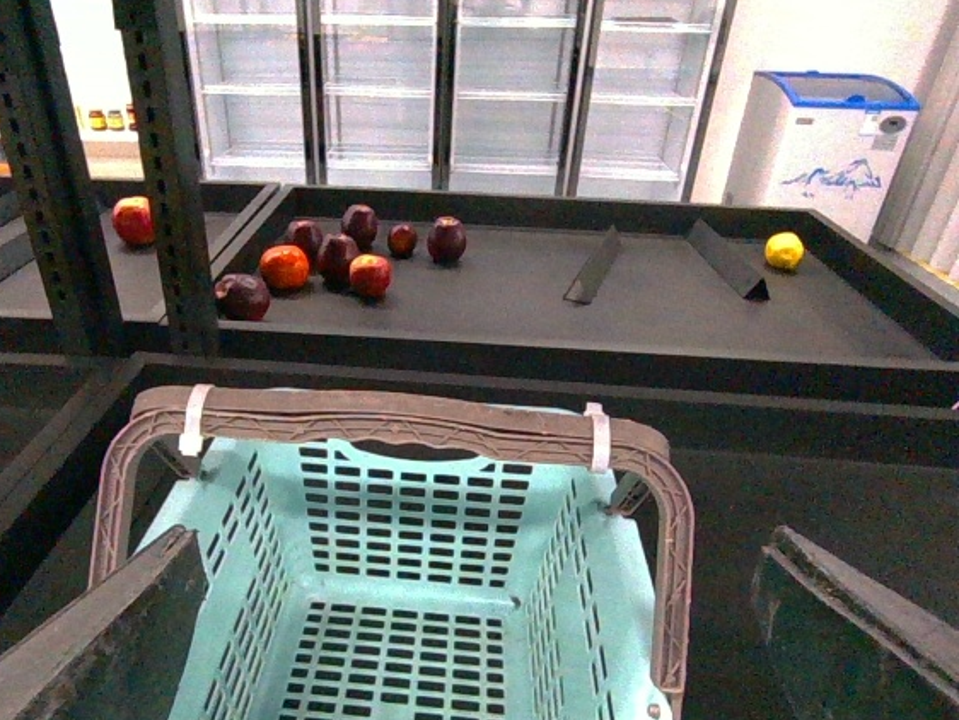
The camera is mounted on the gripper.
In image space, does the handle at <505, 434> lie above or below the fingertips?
Above.
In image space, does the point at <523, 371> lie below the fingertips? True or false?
False.
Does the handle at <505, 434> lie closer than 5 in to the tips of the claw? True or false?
False.
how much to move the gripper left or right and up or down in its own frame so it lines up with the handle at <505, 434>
1.4 in right, 4.2 in down.
